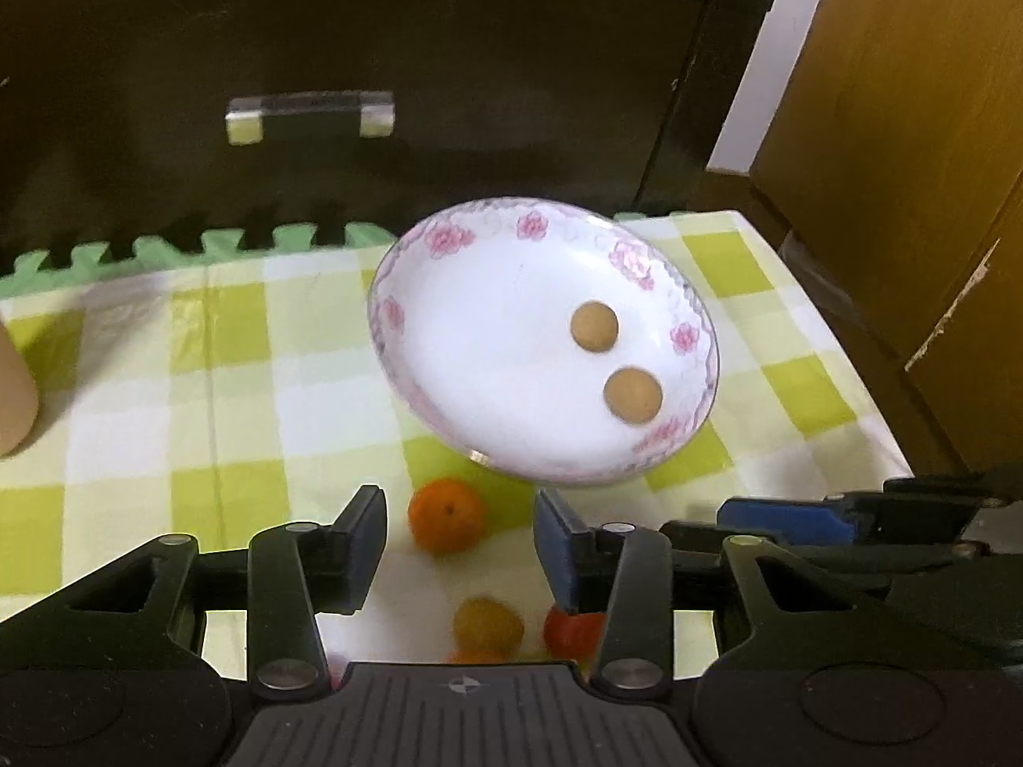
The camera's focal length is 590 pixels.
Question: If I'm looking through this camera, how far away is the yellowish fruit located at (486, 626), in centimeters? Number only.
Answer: 21.1

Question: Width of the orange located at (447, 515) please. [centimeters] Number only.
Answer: 3.3

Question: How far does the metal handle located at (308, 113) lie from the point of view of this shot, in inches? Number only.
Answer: 11.2

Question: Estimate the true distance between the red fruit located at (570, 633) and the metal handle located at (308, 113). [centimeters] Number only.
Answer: 28.1

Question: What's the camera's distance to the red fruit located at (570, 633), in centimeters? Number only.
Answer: 21.3

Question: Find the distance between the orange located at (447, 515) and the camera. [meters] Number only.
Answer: 0.235

